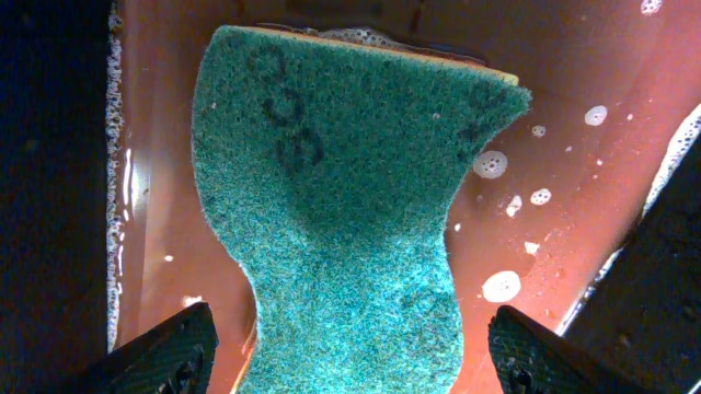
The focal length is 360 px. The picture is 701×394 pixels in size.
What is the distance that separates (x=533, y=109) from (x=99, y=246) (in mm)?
141

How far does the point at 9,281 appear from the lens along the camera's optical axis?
0.086m

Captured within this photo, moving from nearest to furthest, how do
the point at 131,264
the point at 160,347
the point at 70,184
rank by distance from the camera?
the point at 160,347 < the point at 70,184 < the point at 131,264

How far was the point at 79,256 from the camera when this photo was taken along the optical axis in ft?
0.343

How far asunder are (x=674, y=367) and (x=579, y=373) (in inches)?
3.06

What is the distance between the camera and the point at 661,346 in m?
0.111

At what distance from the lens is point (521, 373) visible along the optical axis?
80mm

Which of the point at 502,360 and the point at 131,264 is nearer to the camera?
the point at 502,360

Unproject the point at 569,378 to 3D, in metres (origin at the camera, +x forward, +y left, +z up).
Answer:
(0.063, -0.039, -0.032)

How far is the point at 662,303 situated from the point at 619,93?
68mm

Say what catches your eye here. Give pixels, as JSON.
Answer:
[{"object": "green sponge", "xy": [351, 219]}]

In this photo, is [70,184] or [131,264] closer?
[70,184]

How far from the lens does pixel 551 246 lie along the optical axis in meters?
0.127

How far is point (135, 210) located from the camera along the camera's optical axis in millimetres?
111

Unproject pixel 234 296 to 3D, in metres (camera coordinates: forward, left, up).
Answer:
(0.127, 0.042, -0.035)

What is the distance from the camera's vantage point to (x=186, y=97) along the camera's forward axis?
3.86 inches

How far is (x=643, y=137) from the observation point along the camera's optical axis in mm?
112

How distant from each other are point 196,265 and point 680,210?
0.521 ft
